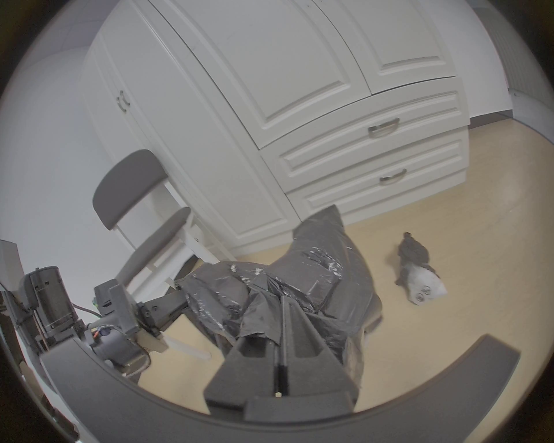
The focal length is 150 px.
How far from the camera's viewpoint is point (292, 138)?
43.2 cm

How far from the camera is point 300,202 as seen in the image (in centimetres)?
58.7

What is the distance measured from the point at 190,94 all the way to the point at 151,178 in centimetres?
38.2

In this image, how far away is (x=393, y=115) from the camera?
31.8 centimetres

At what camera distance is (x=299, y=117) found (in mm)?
393

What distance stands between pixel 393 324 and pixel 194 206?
0.886 meters

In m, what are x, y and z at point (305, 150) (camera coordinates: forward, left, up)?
(0.449, -0.090, 0.230)

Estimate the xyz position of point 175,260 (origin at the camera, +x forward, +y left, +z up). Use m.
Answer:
(0.329, 0.258, -0.098)

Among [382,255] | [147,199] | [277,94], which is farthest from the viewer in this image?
[147,199]

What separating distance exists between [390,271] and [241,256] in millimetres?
760

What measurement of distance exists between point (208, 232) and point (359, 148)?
28.92 inches

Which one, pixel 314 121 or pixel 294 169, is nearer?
pixel 314 121

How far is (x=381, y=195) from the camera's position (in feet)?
1.647

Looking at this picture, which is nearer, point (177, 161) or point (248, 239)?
point (177, 161)

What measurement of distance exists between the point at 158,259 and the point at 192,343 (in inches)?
21.12

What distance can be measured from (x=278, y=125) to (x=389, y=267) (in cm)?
56.6

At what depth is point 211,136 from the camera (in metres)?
0.466

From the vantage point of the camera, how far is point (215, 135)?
1.520 ft

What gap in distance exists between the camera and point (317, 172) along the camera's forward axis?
48.7 centimetres

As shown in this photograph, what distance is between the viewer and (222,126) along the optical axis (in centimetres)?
43.9

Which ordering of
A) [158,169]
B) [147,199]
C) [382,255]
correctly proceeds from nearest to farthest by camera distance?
[382,255] < [158,169] < [147,199]

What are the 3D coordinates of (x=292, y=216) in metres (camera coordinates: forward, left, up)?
(0.635, -0.065, 0.026)
